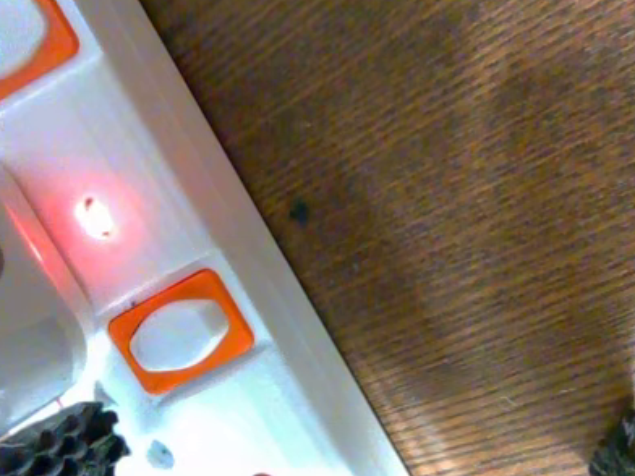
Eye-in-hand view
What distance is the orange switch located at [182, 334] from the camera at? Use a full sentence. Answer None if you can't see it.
The depth of the orange switch located at [182, 334] is 8.7 cm.
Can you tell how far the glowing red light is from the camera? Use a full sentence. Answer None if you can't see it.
The camera is separated from the glowing red light by 8.6 cm.
